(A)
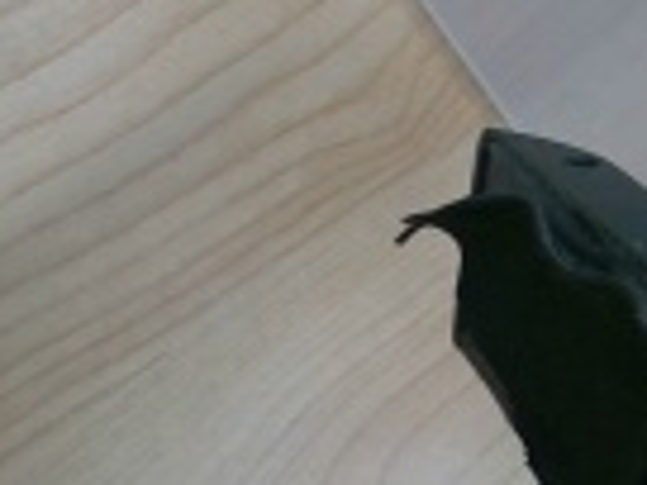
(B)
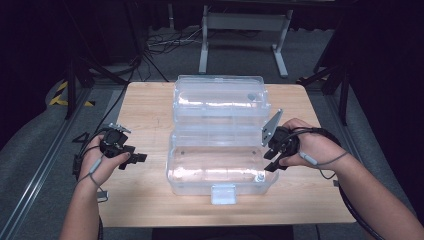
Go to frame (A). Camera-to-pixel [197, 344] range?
About 18 cm.
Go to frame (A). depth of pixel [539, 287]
About 10 cm.
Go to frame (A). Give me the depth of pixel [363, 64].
About 21 cm.
